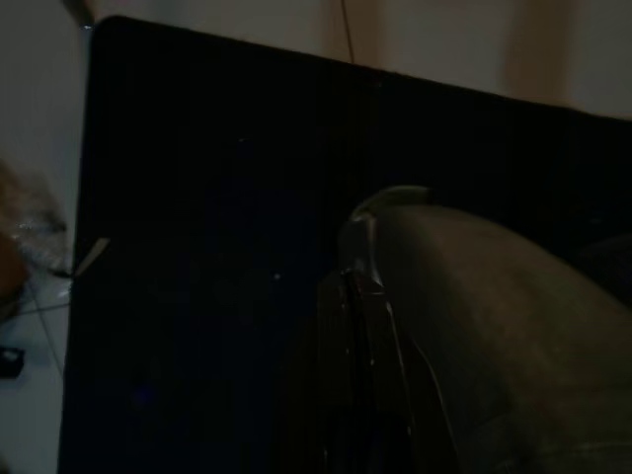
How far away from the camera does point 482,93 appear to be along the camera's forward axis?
68.6cm

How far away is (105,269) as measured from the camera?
67.7 cm

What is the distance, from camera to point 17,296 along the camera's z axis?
0.670m

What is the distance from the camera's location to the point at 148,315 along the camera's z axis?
693mm

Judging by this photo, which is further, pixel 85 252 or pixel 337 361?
pixel 85 252

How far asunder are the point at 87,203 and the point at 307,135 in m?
0.376

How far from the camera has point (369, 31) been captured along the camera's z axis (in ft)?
2.201

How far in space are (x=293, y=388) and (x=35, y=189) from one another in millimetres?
729

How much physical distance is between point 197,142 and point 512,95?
531 mm

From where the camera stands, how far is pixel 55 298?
26.89 inches

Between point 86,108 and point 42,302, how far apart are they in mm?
334

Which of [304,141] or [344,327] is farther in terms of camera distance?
[304,141]

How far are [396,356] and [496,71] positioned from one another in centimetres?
73.9

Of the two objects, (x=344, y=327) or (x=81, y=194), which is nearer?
(x=344, y=327)

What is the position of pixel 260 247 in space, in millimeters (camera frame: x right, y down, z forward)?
(-100, 24, 686)

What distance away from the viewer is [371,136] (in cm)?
68.3

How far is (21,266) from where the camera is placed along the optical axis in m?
0.578

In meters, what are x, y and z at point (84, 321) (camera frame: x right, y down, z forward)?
(-0.404, 0.153, 0.693)

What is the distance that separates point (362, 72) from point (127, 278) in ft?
1.716

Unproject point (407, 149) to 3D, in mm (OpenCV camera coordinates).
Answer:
(150, -141, 689)

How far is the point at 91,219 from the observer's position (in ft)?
2.168
